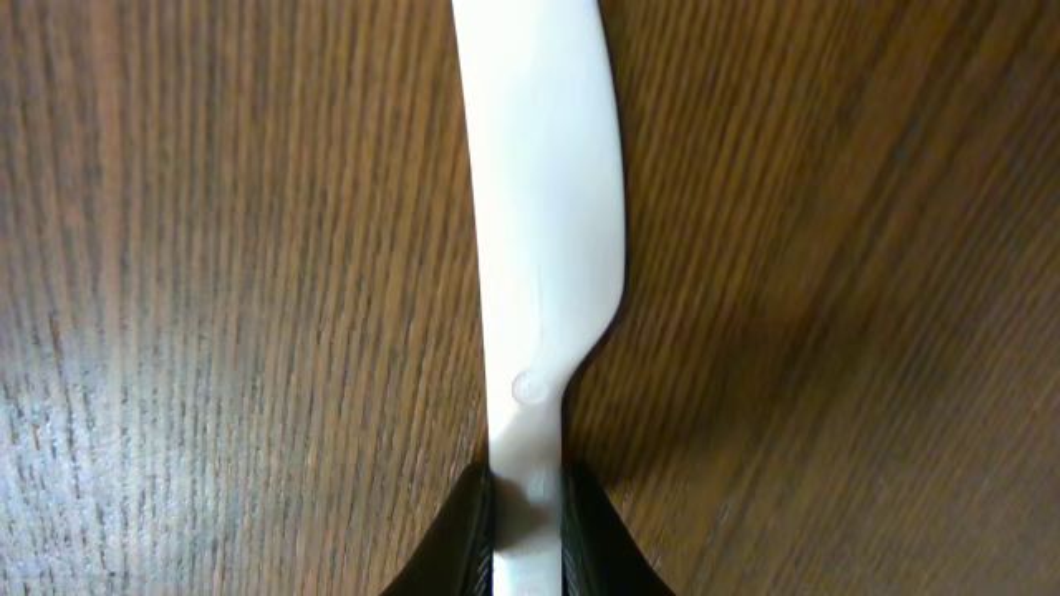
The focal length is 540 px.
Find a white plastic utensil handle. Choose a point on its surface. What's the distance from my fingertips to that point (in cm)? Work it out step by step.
Where the fingertips would meet: at (527, 489), depth ~ 9.5 cm
White plastic utensil handle: at (535, 68), depth ~ 7.1 cm
Ahead = object depth - fingertip depth = 7.1 - 9.5 = -2.4 cm
Right of the fingertips ~ 0.1 cm
Down from the fingertips ~ -6.4 cm
Distance = sqrt(ahead**2 + right**2 + down**2) = sqrt((-2.4)**2 + 0.1**2 + (-6.4)**2) = 6.8 cm
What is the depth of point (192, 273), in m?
0.078
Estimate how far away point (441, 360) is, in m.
0.086
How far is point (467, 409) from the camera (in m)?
0.090
